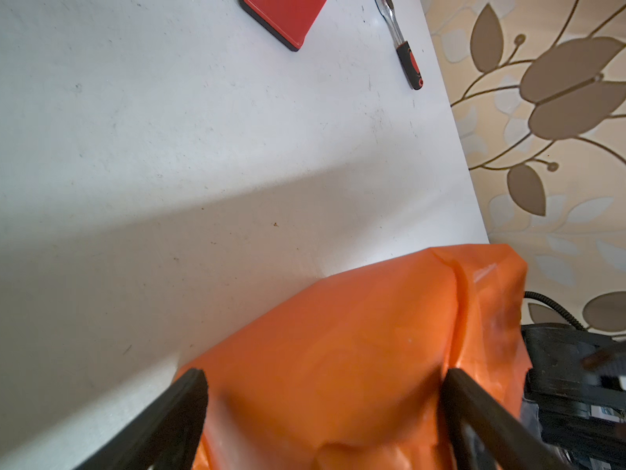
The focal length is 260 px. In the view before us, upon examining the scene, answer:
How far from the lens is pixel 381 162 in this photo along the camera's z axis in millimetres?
321

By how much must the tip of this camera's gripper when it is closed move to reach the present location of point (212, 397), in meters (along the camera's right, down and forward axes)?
(-0.044, 0.011, 0.014)

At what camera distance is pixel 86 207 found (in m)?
0.14

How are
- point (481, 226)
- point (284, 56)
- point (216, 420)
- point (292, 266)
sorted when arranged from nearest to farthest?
point (216, 420) < point (292, 266) < point (284, 56) < point (481, 226)

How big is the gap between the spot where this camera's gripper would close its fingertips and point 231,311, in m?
0.10

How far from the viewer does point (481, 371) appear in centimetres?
9.4

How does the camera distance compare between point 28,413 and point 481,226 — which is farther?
point 481,226

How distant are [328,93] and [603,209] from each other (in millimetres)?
568

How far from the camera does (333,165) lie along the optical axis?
0.26m

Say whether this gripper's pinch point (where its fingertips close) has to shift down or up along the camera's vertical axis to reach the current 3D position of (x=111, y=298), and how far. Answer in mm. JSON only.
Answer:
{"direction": "up", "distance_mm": 21}

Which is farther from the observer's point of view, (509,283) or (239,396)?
(509,283)

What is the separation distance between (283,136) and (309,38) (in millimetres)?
121

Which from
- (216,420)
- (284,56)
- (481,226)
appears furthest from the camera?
(481,226)

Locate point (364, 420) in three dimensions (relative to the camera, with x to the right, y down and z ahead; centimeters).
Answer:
(1.5, 4.9, 7.3)

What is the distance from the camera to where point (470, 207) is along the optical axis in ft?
1.66

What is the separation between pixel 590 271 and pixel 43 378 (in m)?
0.78

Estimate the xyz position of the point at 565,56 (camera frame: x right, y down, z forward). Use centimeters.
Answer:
(44.9, -29.6, 44.0)

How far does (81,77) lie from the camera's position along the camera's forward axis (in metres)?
0.15

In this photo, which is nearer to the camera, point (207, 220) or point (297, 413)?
point (297, 413)

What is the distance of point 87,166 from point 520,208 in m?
0.70

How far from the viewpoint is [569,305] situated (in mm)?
538

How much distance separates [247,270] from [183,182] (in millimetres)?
68

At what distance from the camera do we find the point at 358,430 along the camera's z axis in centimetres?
7.1

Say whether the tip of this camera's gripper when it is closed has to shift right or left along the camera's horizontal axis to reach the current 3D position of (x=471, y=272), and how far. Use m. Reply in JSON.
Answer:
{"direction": "right", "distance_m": 0.065}

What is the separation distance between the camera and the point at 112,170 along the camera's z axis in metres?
0.15

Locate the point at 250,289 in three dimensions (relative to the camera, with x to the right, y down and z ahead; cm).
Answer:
(-4.3, 3.6, 18.6)

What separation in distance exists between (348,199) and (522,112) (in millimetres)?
490
